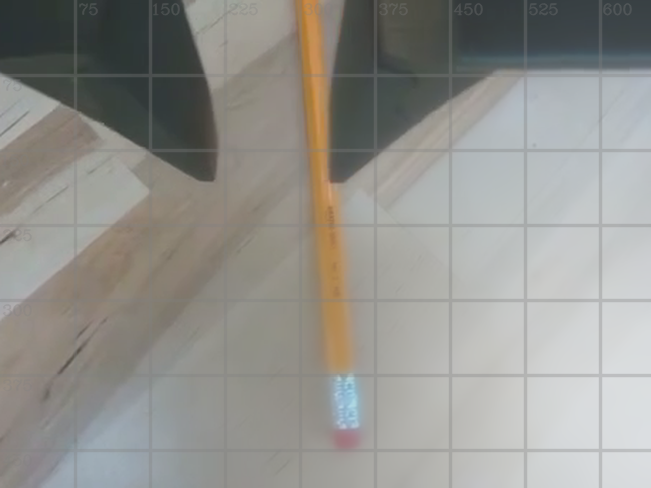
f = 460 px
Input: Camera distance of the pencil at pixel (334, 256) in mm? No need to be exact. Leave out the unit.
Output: 138
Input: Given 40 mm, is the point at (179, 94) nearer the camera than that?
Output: No.
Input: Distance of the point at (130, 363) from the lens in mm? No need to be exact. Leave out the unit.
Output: 135
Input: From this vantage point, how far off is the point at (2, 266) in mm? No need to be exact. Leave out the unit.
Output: 138
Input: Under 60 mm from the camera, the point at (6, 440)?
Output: No.
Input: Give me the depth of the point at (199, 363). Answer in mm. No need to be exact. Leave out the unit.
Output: 137
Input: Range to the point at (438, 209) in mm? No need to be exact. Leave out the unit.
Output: 150
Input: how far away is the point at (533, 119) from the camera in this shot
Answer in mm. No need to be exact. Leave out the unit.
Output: 158
